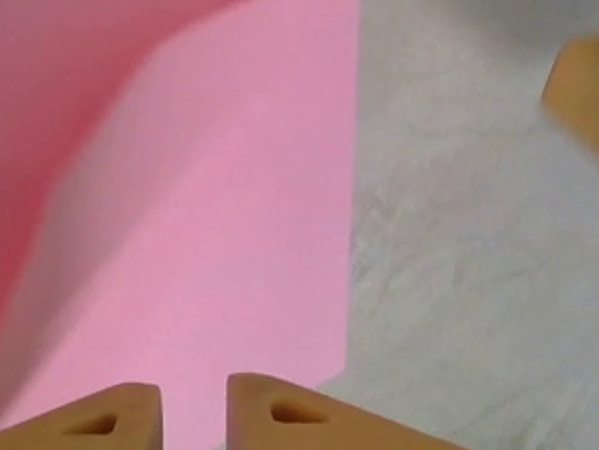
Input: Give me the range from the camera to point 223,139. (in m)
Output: Its depth is about 0.138 meters.
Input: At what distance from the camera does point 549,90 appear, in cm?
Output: Estimated at 16.1 centimeters.
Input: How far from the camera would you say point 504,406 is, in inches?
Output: Looks like 10.7 inches.
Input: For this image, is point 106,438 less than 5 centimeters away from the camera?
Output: no
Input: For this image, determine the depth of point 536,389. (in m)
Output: It's about 0.287 meters away.
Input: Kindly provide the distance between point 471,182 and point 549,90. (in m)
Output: Looks like 0.049 meters.
